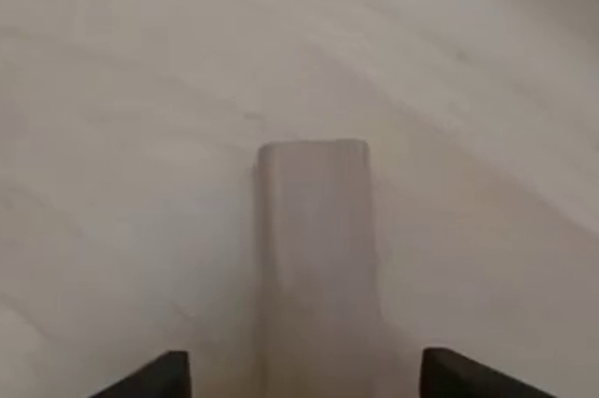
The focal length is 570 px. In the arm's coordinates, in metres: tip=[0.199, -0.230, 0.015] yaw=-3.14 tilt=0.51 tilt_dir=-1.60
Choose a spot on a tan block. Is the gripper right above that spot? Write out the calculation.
Tan block: pixel (316, 308)
Spot straight below the gripper: (298, 369)
Error right in the image ≈ 0.004 m
Error up in the image ≈ 0.014 m
Image right, in the arm's axes = (cos(yaw), sin(yaw)) = (cos(-3.14), sin(-3.14)) = (-1.000, -0.002)
Image up, in the arm's axes = (-sin(yaw), cos(yaw)) = (0.002, -1.000)
Move = error right · image right + error up · image up = 0.004 · (-1.000, -0.002) + 0.014 · (0.002, -1.000) = (-0.004, -0.014) m
Target = tip + move = (0.199, -0.230) + (-0.004, -0.014) = (0.195, -0.244) m
Distance to move = √((-0.004)² + (-0.014)²) = 0.015 m
Lined up (within 0.02 m)? 0.015 < 0.02, so yes
